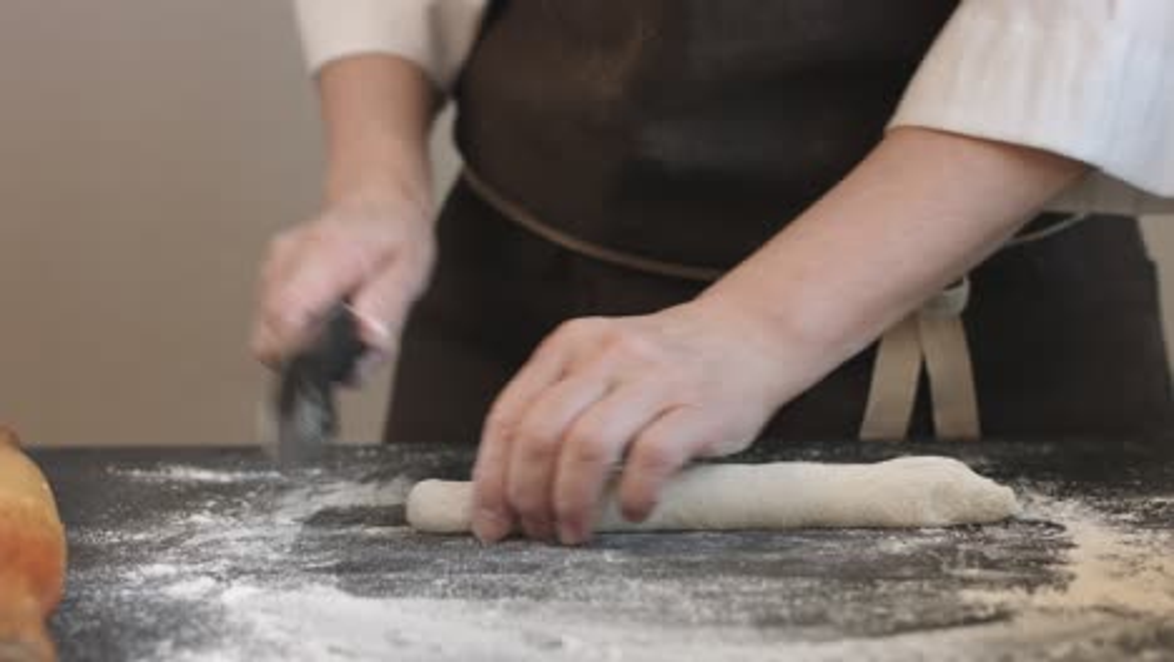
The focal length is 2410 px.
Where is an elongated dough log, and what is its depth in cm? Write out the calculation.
Position in the image: (773, 497)
Edges: (407, 507), (1009, 492)
Size in pixels = √((1009 − 407)² + (507 − 492)²) = 602 px
True size ≈ 31.0 cm
Distance = focal length × true size / size in pixels = 2410 × 31.0 / 602 = 124.1 cm
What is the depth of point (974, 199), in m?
1.268
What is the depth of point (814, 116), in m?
1.413
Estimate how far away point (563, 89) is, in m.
1.464
